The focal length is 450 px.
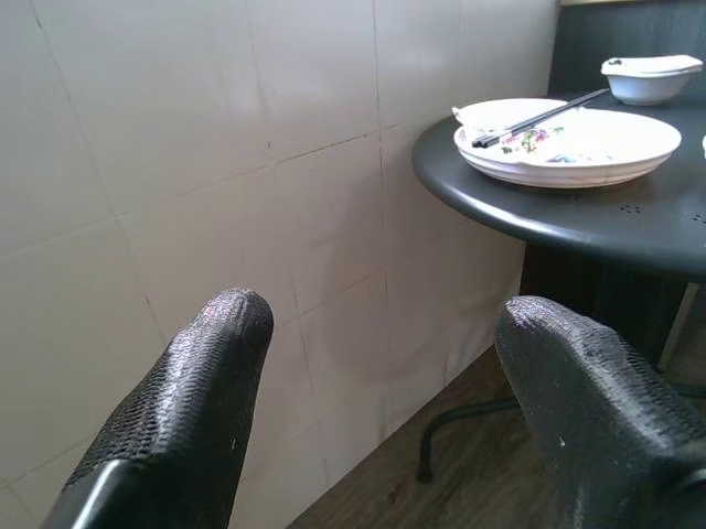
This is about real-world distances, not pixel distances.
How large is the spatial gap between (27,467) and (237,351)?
1.775 ft

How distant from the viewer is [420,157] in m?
0.567

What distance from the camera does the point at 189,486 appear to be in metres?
0.061

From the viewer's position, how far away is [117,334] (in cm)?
48.4

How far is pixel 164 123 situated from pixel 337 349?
0.461 meters

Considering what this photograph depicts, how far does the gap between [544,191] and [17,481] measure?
613mm

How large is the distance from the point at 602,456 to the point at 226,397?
0.188 ft

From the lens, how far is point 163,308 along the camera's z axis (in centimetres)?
51.2

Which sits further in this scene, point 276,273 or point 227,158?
point 276,273

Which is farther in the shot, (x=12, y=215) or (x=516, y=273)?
(x=516, y=273)

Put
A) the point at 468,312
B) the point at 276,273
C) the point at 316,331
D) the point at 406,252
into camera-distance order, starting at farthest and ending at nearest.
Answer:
the point at 468,312
the point at 406,252
the point at 316,331
the point at 276,273

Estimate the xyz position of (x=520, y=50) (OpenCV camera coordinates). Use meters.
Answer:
(0.312, -0.413, 0.849)

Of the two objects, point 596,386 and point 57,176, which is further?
point 57,176

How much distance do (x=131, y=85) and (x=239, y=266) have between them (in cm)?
23.6

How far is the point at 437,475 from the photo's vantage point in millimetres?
917

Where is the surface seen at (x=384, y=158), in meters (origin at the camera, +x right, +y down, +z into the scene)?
(0.042, -0.165, 0.685)

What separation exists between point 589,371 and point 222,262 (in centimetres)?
51.9

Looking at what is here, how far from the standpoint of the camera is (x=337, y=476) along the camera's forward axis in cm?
90.5

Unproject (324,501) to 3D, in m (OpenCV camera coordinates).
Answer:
(-0.064, 0.475, 0.893)

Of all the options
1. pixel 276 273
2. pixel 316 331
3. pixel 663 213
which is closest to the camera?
pixel 663 213

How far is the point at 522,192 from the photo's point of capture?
0.437 meters

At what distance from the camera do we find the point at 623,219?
1.216ft

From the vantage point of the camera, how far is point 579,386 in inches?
2.76
